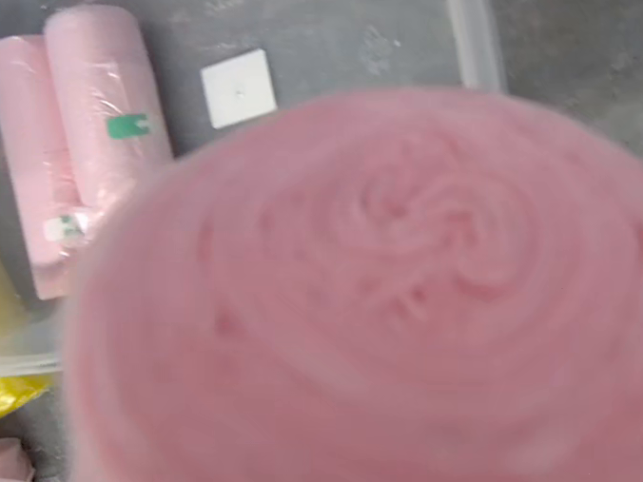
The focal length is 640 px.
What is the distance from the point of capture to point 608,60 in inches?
9.96

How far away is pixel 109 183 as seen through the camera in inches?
12.66

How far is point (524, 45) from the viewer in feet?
0.878

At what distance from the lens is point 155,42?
1.165 feet

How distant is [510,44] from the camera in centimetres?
27.0

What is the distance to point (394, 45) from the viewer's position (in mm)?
294

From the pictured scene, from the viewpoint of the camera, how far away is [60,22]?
32.1 cm

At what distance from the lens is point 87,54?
12.53 inches

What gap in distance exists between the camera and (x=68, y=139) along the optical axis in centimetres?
33.0
